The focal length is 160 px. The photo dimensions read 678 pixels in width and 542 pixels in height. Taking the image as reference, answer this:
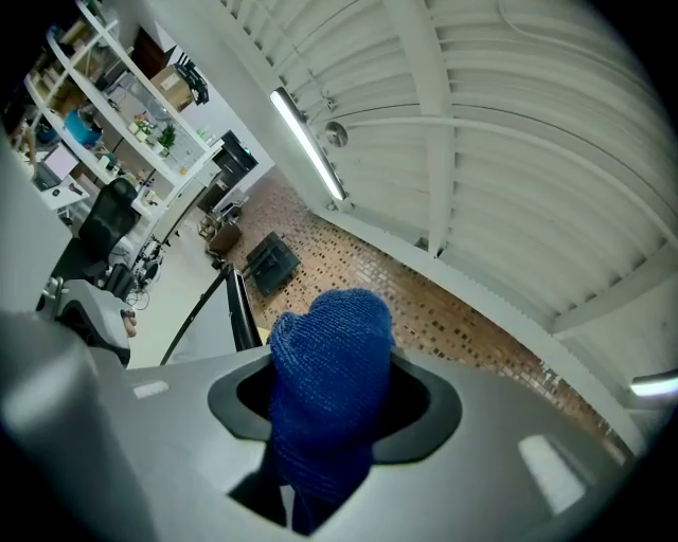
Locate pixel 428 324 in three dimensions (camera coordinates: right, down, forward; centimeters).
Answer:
(73.6, 43.9, 114.4)

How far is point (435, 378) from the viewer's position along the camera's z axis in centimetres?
6.3

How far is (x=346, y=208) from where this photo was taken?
2.111 m

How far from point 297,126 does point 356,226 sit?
1.257 metres

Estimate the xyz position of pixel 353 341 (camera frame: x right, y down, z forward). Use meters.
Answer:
(0.009, 0.039, 0.082)

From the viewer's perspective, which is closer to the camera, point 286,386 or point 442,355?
point 286,386

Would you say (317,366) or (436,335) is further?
(436,335)

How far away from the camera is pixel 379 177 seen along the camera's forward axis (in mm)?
1380

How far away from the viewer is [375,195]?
1.632 m

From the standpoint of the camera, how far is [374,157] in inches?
48.35

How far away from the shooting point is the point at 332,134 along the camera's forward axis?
912mm

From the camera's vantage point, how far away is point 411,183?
3.804 ft

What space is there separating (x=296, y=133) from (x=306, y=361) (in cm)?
155.2

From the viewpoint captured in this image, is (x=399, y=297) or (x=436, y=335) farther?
(x=399, y=297)

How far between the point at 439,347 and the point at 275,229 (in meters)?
2.734

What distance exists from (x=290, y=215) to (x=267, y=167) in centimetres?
182.7

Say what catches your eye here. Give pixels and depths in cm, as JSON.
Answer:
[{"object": "cloth", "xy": [323, 393], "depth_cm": 7.1}]

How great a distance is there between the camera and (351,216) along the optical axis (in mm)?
2069
